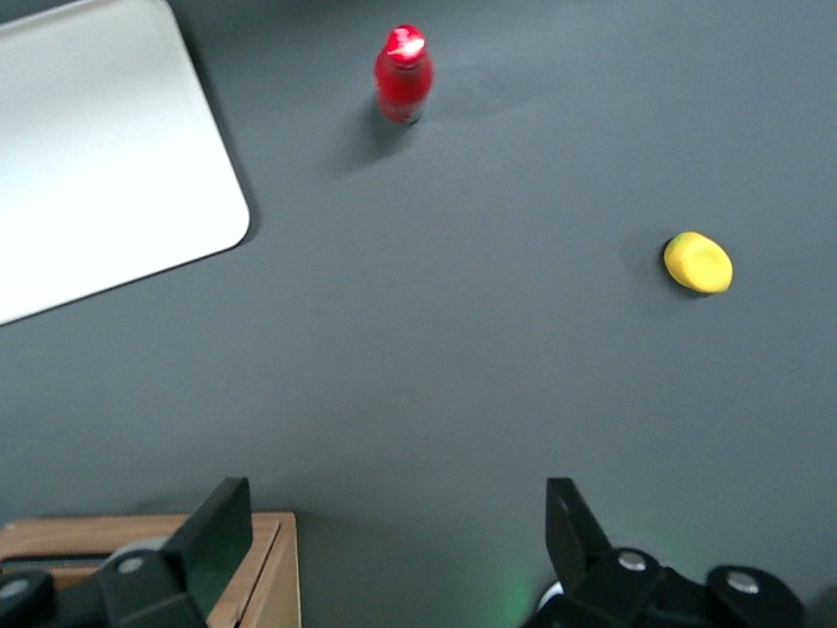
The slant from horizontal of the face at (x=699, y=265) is 8 degrees.
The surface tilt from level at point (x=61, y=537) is 83 degrees.
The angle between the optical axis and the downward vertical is 11 degrees.
